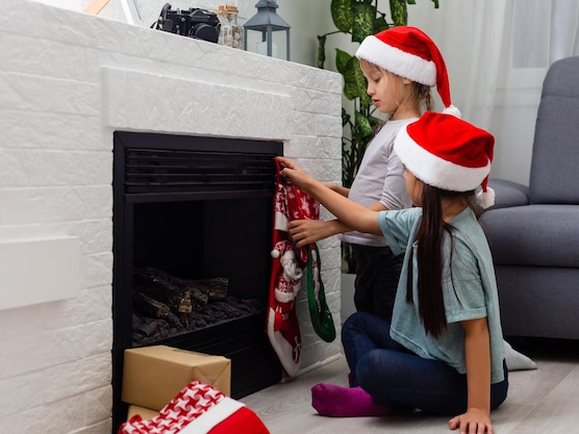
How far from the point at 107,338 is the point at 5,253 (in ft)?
1.20

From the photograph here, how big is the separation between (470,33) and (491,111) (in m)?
0.37

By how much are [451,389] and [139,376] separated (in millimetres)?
738

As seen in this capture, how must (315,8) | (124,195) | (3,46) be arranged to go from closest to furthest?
(3,46) < (124,195) < (315,8)

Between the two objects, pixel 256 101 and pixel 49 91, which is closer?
pixel 49 91

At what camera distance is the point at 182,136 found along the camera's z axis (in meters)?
2.02

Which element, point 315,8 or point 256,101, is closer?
point 256,101

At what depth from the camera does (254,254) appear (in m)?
2.42

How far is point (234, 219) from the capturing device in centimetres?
244

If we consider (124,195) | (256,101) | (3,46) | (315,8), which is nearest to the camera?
(3,46)

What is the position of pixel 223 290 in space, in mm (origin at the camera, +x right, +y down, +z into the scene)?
(-192, 215, 2434)

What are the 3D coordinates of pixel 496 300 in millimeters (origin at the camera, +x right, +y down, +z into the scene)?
(489, 197, 1975)

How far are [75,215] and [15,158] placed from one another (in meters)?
0.20

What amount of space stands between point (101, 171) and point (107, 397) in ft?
1.63

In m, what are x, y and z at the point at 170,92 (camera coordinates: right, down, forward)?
(-0.28, -0.29, 1.95)

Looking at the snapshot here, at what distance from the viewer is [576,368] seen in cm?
258

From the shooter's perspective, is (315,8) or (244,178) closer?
(244,178)

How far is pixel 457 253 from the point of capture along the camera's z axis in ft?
6.42

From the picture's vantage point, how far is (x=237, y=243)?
2.45 m

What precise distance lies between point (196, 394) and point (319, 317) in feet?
2.54

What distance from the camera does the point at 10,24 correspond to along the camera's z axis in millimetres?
1580

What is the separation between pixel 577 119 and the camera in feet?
10.3

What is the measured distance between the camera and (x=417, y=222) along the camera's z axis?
2.03m
